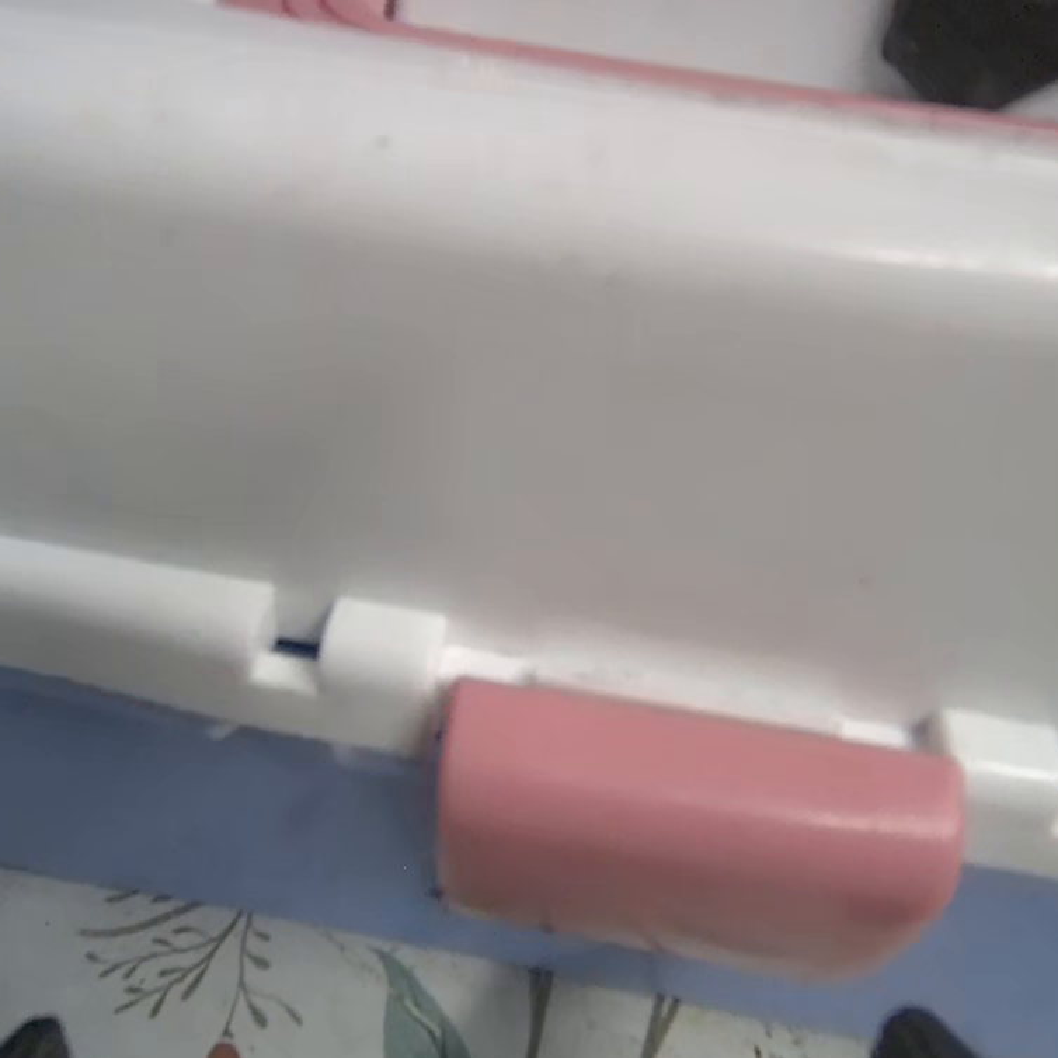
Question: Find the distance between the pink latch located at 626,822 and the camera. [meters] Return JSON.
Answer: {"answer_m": 0.090}

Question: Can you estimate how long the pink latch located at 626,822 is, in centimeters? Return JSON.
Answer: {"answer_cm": 4.9}

